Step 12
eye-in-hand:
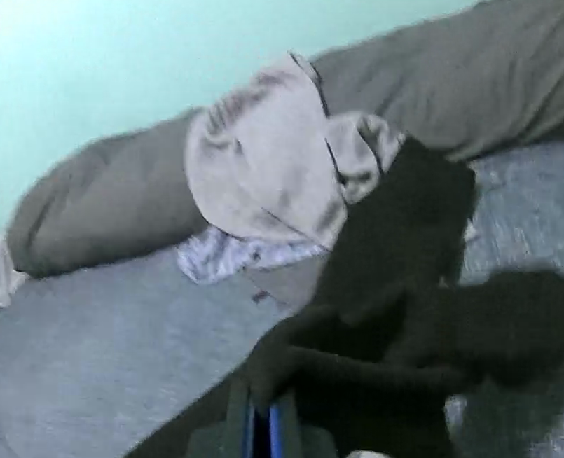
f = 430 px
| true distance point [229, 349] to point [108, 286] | 41.4 cm |
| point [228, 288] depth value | 59.7 cm |
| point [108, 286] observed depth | 79.1 cm |
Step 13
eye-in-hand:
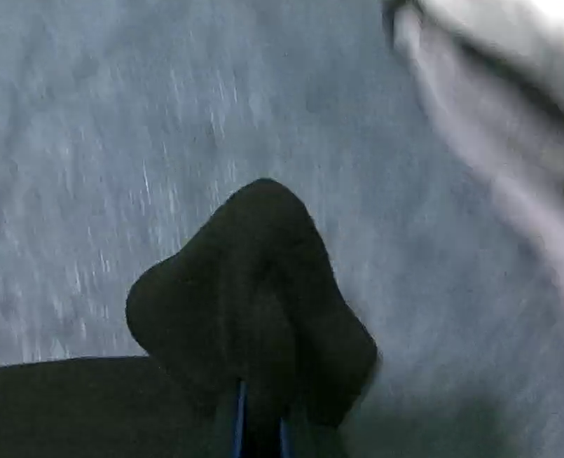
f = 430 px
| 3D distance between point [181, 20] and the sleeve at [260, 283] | 34.0 cm |
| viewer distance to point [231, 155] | 26.3 cm |
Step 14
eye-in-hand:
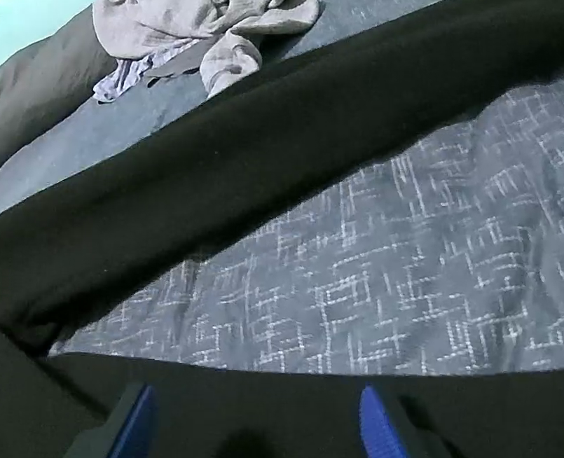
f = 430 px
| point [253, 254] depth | 21.5 cm |
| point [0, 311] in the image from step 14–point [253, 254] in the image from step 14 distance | 18.3 cm |
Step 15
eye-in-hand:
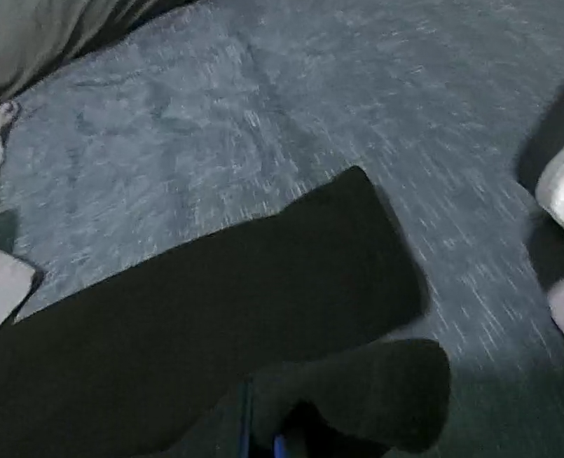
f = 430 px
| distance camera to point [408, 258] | 23.8 cm |
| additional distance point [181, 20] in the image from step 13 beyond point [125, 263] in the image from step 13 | 14.4 cm |
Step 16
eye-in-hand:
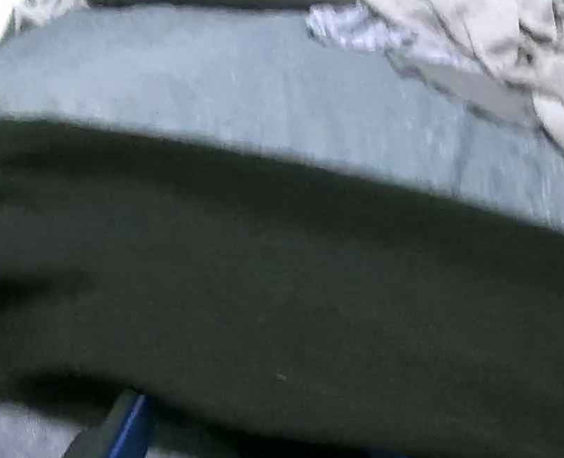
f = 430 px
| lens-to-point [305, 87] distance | 42.0 cm |
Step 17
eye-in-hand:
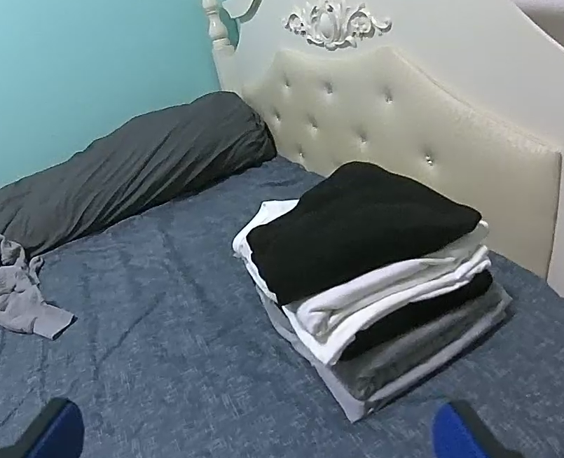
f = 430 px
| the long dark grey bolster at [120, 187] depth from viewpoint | 112.6 cm |
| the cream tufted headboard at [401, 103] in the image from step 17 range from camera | 73.5 cm |
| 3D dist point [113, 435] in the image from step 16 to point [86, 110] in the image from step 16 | 40.6 cm |
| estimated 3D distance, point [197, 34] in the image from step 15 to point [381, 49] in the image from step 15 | 24.3 cm |
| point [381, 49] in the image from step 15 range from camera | 39.5 cm |
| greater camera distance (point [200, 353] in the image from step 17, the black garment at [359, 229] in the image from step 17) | point [200, 353] in the image from step 17 |
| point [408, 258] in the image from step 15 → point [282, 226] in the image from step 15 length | 8.0 cm |
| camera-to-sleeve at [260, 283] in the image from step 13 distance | 10.8 cm |
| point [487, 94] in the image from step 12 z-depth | 54.4 cm |
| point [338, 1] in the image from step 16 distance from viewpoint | 60.5 cm |
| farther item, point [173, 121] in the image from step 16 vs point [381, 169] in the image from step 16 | point [173, 121] in the image from step 16 |
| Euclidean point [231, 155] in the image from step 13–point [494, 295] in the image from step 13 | 17.3 cm |
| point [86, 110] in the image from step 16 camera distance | 41.0 cm |
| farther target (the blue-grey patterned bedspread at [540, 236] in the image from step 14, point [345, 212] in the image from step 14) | point [345, 212] in the image from step 14 |
